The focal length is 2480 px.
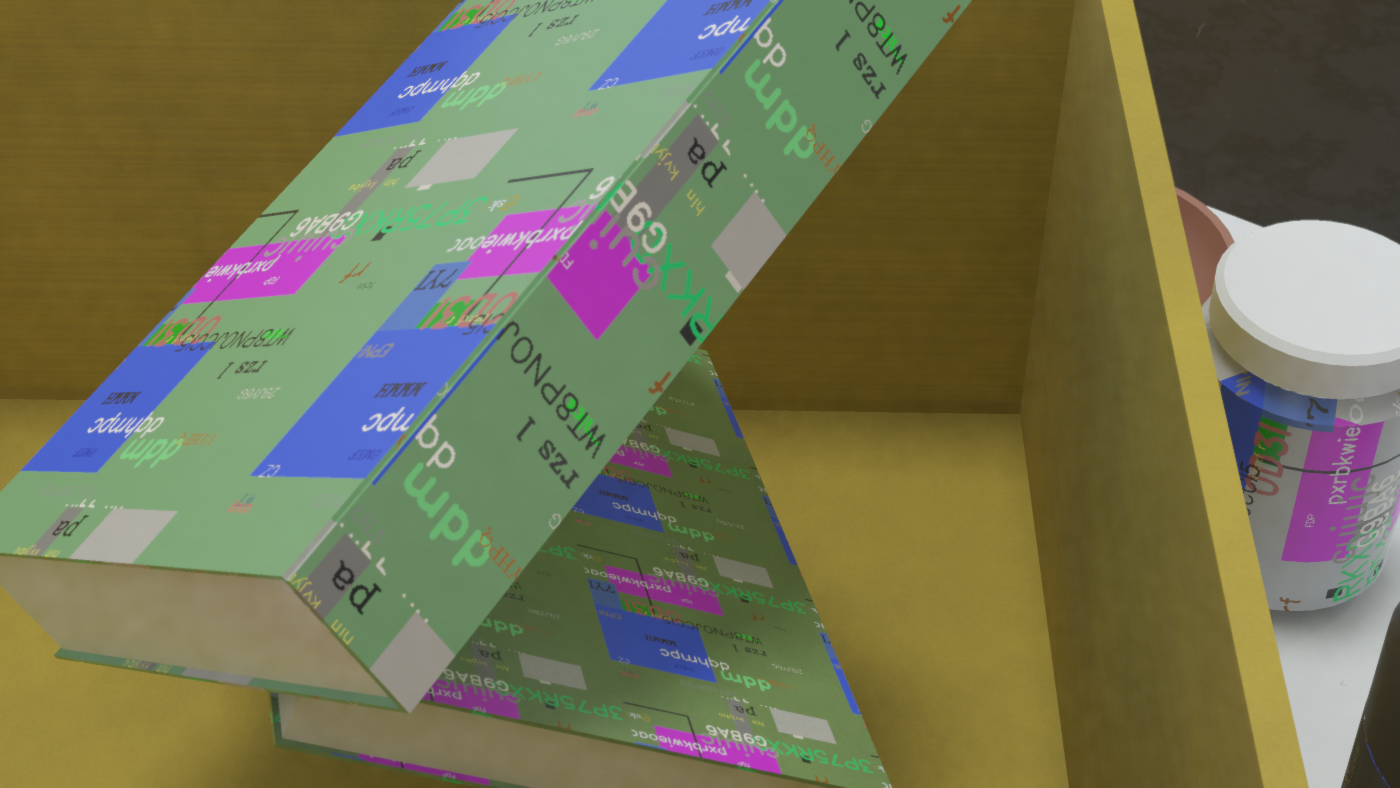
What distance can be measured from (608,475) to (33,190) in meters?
0.208

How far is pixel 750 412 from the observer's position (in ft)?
2.408

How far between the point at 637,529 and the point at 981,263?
17.9cm

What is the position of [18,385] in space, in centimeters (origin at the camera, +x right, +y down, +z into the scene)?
(-20.1, -0.3, 73.1)

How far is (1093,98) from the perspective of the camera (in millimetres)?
607

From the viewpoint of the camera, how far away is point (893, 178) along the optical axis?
67.7 centimetres

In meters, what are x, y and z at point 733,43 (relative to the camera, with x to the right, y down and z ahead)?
(0.006, -0.067, 0.475)

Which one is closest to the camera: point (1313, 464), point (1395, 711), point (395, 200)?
point (1395, 711)

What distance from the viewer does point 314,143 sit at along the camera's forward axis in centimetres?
67.1

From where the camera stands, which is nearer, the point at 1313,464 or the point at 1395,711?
the point at 1395,711

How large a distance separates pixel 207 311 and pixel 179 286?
17.4cm

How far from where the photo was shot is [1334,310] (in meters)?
0.630

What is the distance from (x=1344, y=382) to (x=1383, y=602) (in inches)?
3.60

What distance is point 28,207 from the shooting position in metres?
0.686

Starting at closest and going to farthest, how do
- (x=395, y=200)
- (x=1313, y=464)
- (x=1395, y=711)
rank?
1. (x=1395, y=711)
2. (x=395, y=200)
3. (x=1313, y=464)

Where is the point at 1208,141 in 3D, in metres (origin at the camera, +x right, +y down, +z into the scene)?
(0.476, -0.236, 2.316)

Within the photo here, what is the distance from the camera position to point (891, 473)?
2.347ft

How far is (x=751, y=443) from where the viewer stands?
2.375 ft

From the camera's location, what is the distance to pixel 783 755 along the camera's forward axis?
1.649 feet

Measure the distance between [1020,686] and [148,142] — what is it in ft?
0.907

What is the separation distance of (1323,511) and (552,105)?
0.836ft

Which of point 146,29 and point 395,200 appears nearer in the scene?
point 395,200
